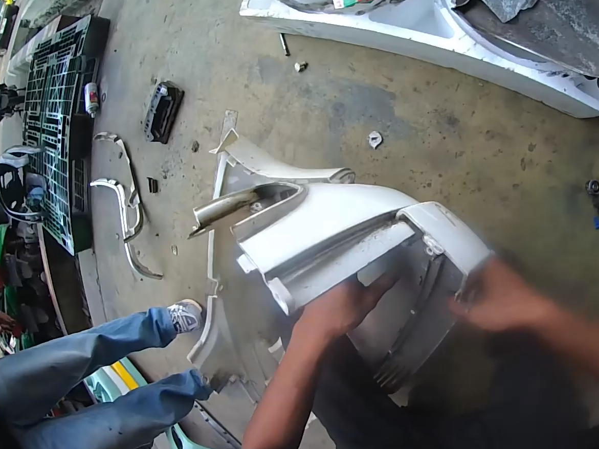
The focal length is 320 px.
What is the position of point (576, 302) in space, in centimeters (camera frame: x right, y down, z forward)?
(57.7, 18.1, 46.3)

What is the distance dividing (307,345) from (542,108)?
57.1cm

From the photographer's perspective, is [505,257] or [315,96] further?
[315,96]

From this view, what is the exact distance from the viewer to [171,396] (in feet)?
2.594

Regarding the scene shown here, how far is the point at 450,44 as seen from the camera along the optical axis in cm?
37.5

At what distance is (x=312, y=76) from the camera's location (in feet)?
2.065

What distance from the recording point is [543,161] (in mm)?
451

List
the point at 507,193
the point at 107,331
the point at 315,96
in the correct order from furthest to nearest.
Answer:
1. the point at 107,331
2. the point at 315,96
3. the point at 507,193

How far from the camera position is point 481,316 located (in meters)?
0.276

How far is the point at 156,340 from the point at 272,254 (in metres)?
0.931

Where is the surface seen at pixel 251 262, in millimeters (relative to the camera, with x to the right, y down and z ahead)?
(-24, 18, 148)

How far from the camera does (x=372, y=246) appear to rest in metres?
0.168

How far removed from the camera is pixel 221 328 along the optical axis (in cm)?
77.5

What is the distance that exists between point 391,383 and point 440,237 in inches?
22.19

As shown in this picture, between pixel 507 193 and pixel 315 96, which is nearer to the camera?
pixel 507 193

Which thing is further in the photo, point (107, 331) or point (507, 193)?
point (107, 331)

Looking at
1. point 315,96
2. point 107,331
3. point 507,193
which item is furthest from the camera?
point 107,331

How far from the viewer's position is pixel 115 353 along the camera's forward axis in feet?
2.453

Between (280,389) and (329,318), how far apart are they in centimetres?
12.0

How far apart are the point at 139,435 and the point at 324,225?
2.820 feet

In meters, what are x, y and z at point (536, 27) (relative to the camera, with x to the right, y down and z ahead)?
(0.346, -0.319, 0.313)

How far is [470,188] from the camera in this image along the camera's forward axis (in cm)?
53.0

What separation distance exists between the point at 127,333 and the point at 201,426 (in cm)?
82.0
